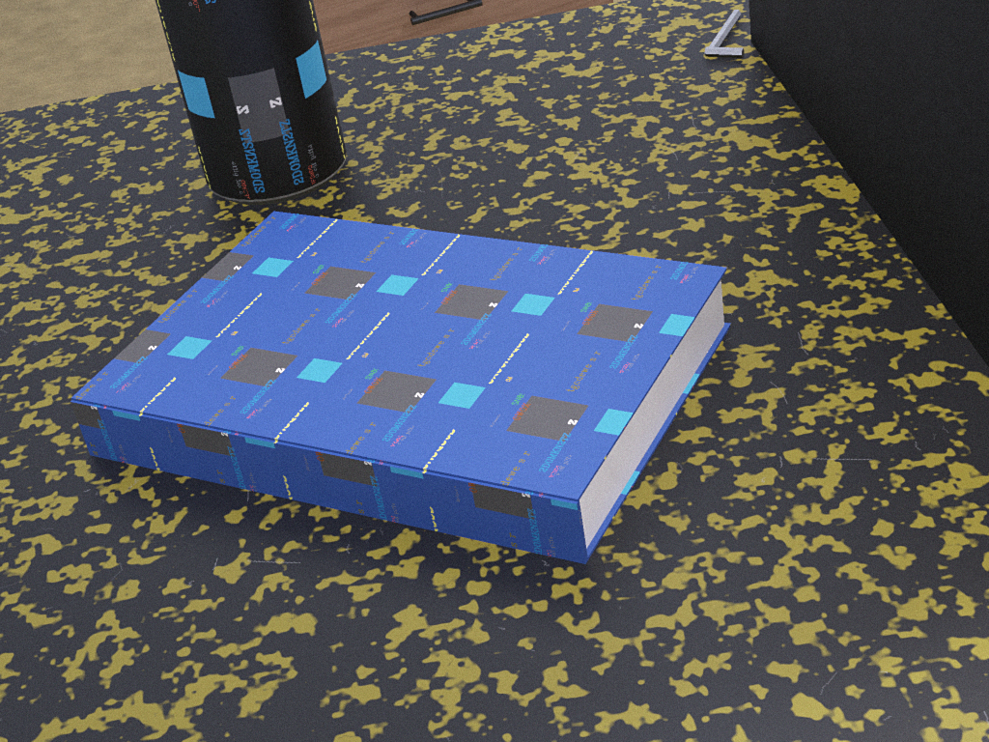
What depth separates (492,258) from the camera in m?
0.590

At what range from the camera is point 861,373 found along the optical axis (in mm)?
540

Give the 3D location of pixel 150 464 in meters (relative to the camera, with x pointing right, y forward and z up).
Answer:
(-0.121, 0.553, -0.033)

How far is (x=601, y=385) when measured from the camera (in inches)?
20.19

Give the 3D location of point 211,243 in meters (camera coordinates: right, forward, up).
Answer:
(-0.124, 0.684, 0.055)

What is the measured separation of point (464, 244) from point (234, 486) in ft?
0.436

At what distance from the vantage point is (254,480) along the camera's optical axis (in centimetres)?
53.2

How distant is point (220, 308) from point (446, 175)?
0.156 metres

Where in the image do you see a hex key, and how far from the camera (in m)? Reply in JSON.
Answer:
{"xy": [720, 38], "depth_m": 0.774}

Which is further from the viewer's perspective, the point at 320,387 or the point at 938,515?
the point at 320,387

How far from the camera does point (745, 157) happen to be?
67.8 centimetres

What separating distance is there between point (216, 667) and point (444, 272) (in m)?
0.184

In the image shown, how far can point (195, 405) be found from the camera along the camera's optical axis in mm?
538

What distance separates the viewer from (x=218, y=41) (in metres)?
0.658

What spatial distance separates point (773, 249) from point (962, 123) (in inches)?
4.58

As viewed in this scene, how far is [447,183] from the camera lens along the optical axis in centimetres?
69.9

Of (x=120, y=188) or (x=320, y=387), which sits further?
(x=120, y=188)

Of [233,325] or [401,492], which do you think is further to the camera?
[233,325]
